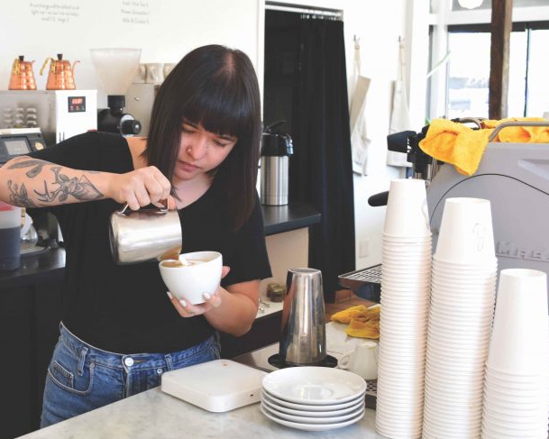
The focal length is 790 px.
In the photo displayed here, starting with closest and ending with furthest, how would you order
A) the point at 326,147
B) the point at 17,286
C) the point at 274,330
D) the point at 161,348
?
the point at 161,348, the point at 17,286, the point at 274,330, the point at 326,147

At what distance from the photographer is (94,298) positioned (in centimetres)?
165

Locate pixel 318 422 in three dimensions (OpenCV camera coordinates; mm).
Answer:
(71, 324, 1289)

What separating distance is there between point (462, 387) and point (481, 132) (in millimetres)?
588

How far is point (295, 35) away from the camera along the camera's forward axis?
4894 millimetres

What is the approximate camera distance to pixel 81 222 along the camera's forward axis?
168cm

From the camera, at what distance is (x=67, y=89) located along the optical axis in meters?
3.00

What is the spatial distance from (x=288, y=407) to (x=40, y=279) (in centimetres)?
148

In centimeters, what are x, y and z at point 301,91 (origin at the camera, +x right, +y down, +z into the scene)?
(17, -80, 491)

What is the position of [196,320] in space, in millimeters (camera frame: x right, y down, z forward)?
(-165, 215, 1702)

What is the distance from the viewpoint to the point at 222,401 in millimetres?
1372

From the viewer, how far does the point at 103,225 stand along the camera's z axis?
1.67m

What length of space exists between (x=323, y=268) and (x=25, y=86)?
247cm

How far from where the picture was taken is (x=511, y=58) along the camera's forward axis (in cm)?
1218

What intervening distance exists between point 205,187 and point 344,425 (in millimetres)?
644

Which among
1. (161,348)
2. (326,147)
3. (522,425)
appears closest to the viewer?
(522,425)

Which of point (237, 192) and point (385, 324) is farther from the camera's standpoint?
point (237, 192)

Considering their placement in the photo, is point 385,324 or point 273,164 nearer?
point 385,324

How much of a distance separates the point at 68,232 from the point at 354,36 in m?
3.77

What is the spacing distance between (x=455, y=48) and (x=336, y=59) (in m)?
8.51

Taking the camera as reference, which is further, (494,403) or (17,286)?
(17,286)

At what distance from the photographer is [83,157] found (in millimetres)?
1657

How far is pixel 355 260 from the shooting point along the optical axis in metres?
5.26
